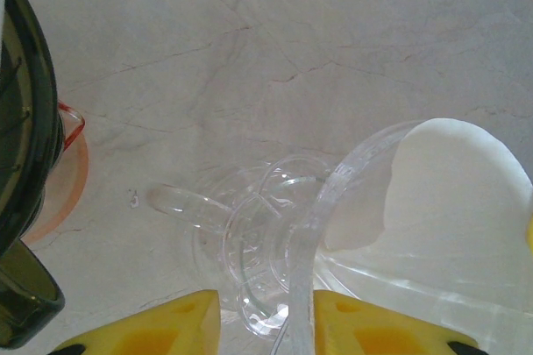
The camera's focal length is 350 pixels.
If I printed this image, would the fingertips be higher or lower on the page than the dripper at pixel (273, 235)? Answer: Lower
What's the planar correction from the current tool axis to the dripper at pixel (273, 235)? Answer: Right 0.8 centimetres, down 8.9 centimetres
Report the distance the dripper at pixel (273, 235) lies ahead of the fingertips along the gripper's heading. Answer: Approx. 15.9 centimetres
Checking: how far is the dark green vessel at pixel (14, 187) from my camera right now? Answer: Approx. 7.2 centimetres
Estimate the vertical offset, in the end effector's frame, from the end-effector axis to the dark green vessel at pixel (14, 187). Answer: Up 3.9 centimetres
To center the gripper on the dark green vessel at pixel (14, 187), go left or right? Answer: Left
